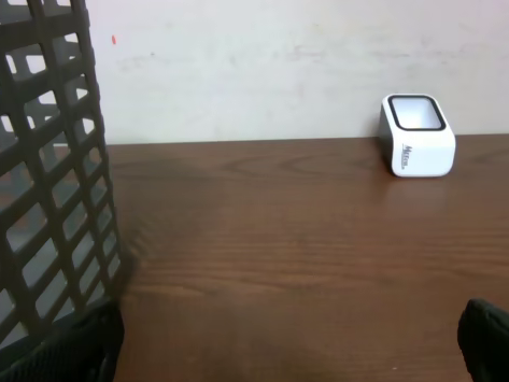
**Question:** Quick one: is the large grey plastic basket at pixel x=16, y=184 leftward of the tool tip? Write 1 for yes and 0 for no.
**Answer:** 1

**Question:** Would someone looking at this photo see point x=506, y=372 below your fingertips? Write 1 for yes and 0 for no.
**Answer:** 1.

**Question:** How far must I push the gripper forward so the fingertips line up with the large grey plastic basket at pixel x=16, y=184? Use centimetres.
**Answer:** 8.0 centimetres or so.

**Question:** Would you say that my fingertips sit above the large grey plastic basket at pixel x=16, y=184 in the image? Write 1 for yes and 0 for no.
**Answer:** 0.

